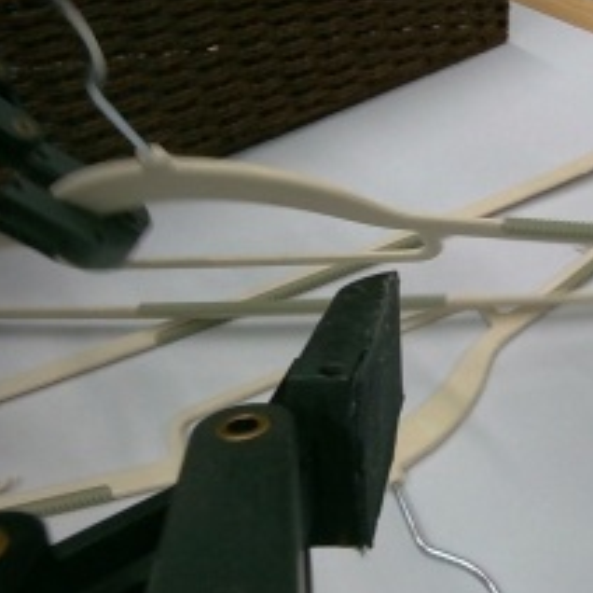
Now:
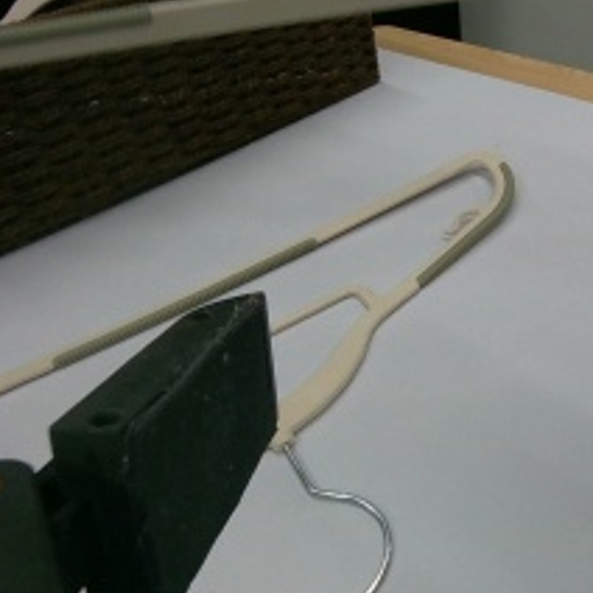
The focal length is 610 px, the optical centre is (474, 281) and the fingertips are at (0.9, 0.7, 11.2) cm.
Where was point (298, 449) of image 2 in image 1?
[407, 490]
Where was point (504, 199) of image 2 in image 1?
out of view
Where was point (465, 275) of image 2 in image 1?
out of view
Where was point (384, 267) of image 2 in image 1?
[510, 276]
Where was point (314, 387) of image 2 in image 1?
[427, 417]
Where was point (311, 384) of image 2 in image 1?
[425, 413]
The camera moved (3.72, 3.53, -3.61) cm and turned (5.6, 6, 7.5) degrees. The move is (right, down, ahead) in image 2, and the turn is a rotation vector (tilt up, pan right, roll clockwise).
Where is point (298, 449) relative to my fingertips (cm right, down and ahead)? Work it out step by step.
Same point in image 1: (407, 490)
Lens distortion: small
Without the rotation = (407, 490) rotated by (-5.6, -6, -7.5) degrees = (371, 575)
Disparity in y = 575 - 449 = 126 px
Pixels from centre = 575 - 281 = 294 px
Depth = (focal length * move down - pixels from centre * move ahead) / disparity = (610 * 3.53 - 294 * (-3.61)) / 126 = (2153.3 - (-1061.34)) / 126 = 3214.64 / 126 = 25.5 cm
Right of the camera = (x - centre x) * depth / focal length = (298 - 474) * 25.5 / 610 = -7.4 cm
Down from the camera = (y - centre y) * depth / focal length = (449 - 281) * 25.5 / 610 = 7.0 cm
Offset = (right, down, depth) - fingertips = (-7.4, 7.0, 25.5) - (0.9, 0.7, 11.2) = (-8.3, 6.3, 14.3) cm
Is that point where the fingertips would close? no
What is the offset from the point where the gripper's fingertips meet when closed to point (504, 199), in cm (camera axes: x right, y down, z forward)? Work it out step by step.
Same point in image 1: out of view, so can't triangulate
Depth ~ 37.3 cm
Right of the camera = (x - centre x) * depth / focal length = (504 - 474) * 37.3 / 610 = 1.8 cm
Down from the camera = (y - centre y) * depth / focal length = (199 - 281) * 37.3 / 610 = -5.0 cm
Offset = (right, down, depth) - fingertips = (1.8, -5.0, 37.3) - (0.9, 0.7, 11.2) = (0.9, -5.7, 26.1) cm
Is that point where the fingertips would close? no
